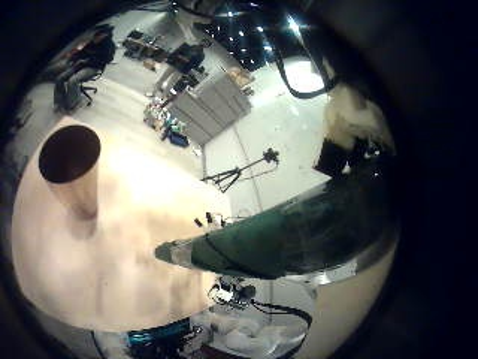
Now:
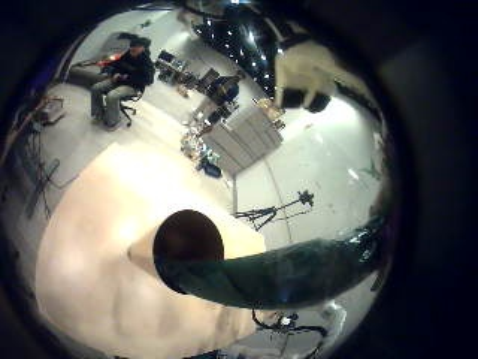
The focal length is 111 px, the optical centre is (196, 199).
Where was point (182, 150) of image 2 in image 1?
[145, 121]
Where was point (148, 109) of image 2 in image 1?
[112, 87]
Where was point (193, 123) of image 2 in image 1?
[158, 94]
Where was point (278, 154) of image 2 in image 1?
[247, 120]
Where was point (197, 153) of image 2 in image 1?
[161, 122]
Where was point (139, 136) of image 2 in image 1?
[100, 113]
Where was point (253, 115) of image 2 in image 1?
[219, 82]
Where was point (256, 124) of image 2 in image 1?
[222, 91]
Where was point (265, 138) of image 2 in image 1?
[233, 104]
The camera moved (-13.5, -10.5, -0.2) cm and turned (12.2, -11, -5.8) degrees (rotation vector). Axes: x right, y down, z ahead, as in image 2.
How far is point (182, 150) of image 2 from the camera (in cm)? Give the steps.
Same point in image 1: (145, 121)
Lens distortion: too large to triangulate
Depth ≈ 162.1 cm
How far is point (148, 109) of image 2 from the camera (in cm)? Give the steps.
Same point in image 1: (112, 87)
Lens distortion: too large to triangulate
Depth ≈ 163.2 cm
